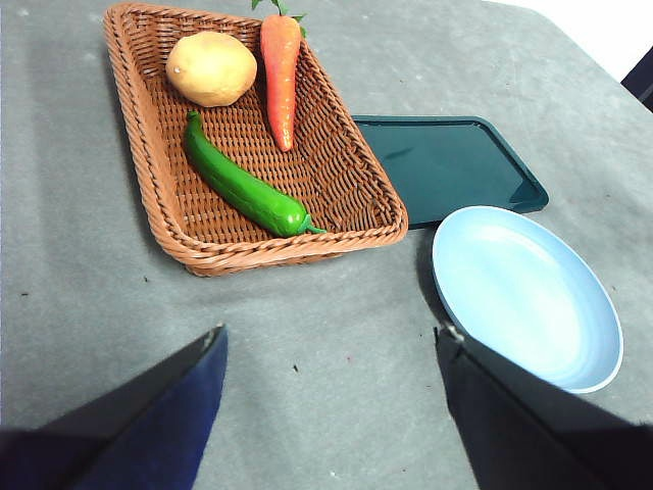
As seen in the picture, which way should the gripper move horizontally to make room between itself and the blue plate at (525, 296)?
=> left
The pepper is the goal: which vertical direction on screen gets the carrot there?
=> down
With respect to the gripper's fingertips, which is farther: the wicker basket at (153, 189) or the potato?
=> potato
